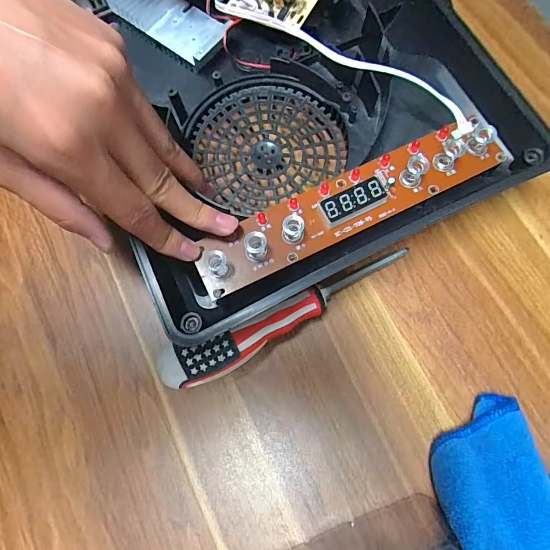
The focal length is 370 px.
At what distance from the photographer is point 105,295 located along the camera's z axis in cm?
27.2

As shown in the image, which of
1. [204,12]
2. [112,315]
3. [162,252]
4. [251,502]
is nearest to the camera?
[162,252]

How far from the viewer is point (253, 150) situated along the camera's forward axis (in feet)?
0.932

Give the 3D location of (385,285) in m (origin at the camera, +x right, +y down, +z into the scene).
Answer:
(0.080, 0.008, 0.268)

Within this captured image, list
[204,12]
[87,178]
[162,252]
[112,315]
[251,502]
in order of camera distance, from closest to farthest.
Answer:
[87,178] < [162,252] < [251,502] < [112,315] < [204,12]

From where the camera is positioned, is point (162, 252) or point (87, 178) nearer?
point (87, 178)

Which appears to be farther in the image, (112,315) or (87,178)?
(112,315)

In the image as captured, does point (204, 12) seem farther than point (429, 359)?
Yes

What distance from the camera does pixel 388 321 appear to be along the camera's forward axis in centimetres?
26.2

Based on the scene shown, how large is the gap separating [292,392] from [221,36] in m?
0.271

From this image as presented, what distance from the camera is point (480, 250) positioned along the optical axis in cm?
27.4

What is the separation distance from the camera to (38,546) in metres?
0.230

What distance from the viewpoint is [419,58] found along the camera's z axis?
28.5cm

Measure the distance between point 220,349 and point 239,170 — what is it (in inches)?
5.40

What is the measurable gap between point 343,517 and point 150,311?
7.31 inches

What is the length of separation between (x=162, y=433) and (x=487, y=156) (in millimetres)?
279

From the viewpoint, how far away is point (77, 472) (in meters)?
0.242

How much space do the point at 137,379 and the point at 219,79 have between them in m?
0.233

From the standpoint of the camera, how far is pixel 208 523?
0.233 m

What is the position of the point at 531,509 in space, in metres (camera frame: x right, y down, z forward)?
(0.137, 0.126, 0.198)

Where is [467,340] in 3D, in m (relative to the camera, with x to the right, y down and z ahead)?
(0.134, 0.045, 0.258)

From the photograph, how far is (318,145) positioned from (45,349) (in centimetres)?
25.0

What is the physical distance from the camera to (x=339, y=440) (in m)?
0.243
